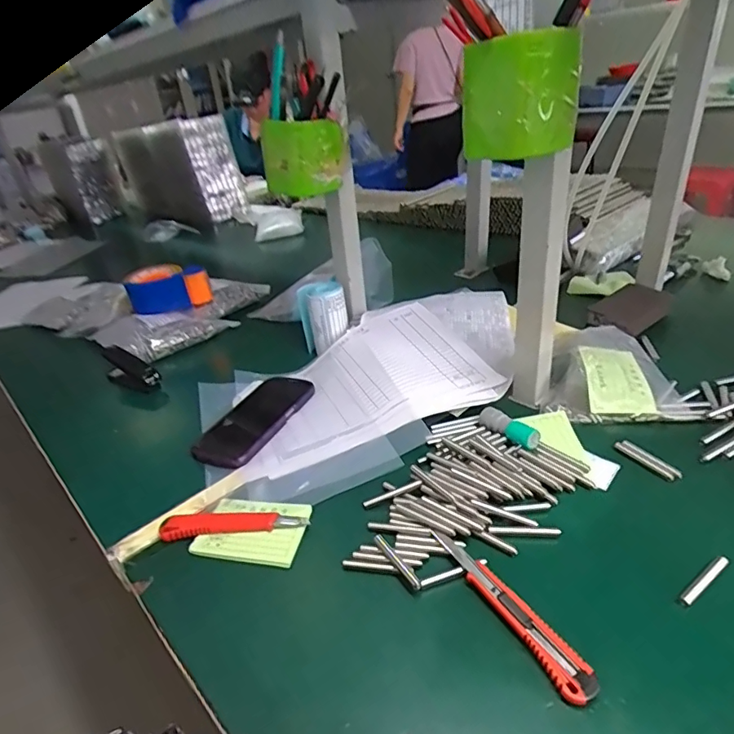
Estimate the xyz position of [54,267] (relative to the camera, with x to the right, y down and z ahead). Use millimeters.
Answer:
(-937, -299, 1483)

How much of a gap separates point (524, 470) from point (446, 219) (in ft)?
2.97

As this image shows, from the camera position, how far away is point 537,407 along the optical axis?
591 mm

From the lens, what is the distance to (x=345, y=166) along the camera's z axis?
651mm

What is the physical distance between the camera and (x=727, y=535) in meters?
0.41

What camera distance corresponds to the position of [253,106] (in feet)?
8.38

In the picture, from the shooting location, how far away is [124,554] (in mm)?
463

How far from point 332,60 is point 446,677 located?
2.150 feet

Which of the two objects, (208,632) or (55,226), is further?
(55,226)

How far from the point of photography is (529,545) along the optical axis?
0.42m

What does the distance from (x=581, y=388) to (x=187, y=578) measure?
1.466 feet

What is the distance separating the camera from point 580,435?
54.3 cm

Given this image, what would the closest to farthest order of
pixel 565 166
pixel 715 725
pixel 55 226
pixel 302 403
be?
pixel 715 725, pixel 565 166, pixel 302 403, pixel 55 226

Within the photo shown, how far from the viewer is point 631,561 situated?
0.40 m

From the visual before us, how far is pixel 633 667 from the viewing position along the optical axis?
33.2cm

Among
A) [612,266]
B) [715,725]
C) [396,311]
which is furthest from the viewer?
[612,266]

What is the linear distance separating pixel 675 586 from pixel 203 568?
14.97 inches

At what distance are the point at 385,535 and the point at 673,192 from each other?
610mm

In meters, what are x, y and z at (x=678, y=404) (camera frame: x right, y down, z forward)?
(0.339, 0.041, 0.561)

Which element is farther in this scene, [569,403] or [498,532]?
[569,403]

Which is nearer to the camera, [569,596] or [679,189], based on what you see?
[569,596]

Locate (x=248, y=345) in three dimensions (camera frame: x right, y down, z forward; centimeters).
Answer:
(-20.4, -3.7, 85.6)

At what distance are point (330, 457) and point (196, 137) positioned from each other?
150.1 centimetres
